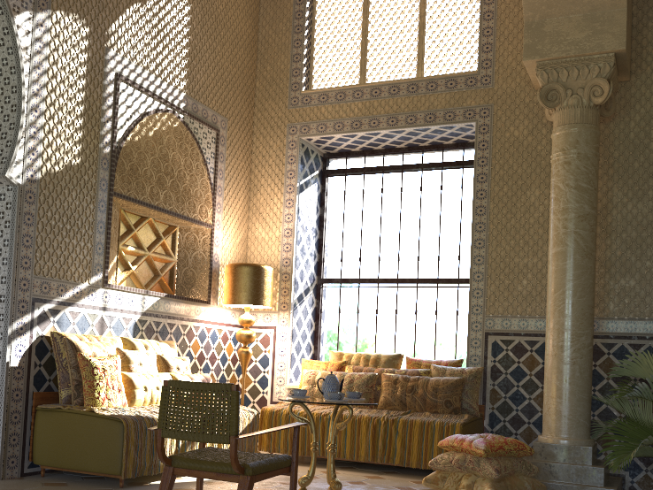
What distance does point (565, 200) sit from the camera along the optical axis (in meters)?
10.0

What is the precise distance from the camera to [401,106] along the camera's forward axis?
39.8 feet

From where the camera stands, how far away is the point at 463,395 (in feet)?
34.5

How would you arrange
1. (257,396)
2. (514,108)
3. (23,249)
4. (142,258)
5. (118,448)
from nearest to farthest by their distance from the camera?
(118,448), (23,249), (142,258), (514,108), (257,396)

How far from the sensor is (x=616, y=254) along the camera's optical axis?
1058cm

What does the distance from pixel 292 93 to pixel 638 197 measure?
5.51 metres

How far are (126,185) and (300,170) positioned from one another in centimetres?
353

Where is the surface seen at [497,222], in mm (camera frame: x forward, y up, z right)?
(11263, 307, 2413)

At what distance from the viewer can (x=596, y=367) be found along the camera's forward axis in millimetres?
10423

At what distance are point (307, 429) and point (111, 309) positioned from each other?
10.1 feet

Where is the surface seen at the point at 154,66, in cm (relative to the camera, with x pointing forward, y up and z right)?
(1064, 236, -229)

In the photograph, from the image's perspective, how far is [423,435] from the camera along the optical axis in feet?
32.3

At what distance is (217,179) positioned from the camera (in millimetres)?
11979

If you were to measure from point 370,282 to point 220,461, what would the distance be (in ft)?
25.1

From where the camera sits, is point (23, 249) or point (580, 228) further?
point (580, 228)

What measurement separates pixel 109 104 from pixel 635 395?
702 centimetres

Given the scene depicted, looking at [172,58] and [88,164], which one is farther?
[172,58]

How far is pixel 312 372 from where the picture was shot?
1127 cm

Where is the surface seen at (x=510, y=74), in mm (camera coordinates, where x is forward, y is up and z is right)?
(11557, 2397, 2600)

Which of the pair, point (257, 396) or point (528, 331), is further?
point (257, 396)

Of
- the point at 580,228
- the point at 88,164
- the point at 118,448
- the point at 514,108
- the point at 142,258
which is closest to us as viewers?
the point at 118,448

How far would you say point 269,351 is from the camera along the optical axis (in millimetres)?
12367

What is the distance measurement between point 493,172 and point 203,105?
4.31m
